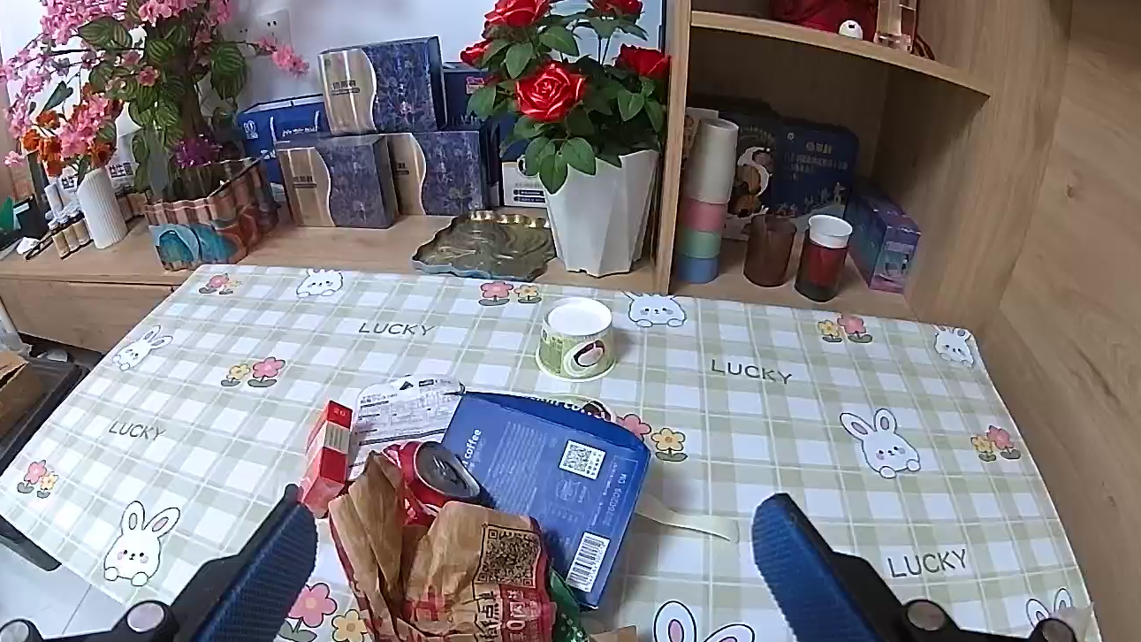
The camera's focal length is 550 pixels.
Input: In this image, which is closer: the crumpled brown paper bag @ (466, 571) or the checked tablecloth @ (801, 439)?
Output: That's the crumpled brown paper bag.
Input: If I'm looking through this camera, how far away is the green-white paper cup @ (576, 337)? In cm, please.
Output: It's 53.3cm away.
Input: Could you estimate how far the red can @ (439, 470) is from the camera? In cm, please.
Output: About 34.9cm.
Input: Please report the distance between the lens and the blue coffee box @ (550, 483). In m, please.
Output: Roughly 0.369m from the viewpoint.
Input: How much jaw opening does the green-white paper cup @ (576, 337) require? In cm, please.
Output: About 7.4cm.
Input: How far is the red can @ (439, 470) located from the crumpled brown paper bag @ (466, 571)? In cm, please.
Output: Around 7.7cm, point to point.
